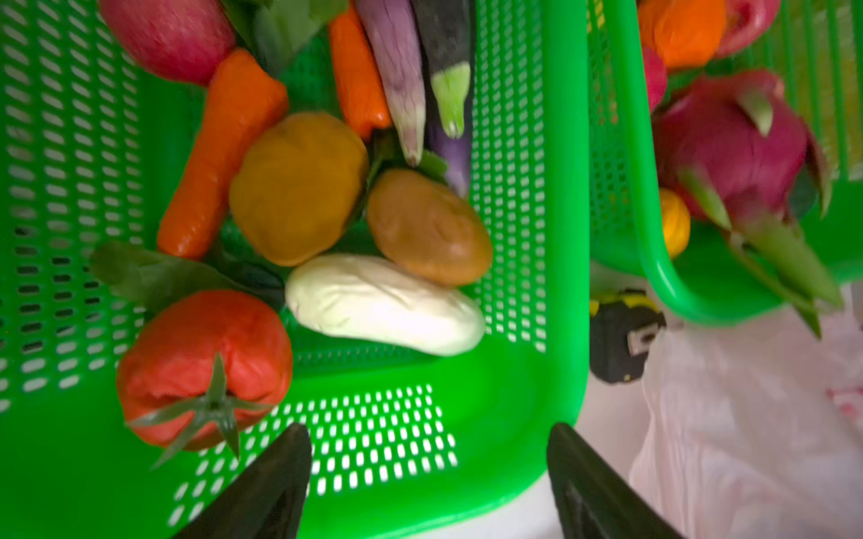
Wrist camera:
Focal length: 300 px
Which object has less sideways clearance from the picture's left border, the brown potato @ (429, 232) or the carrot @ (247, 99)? the carrot
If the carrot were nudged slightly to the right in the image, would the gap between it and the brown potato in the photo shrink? yes
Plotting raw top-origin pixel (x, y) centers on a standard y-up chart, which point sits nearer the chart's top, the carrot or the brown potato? the brown potato
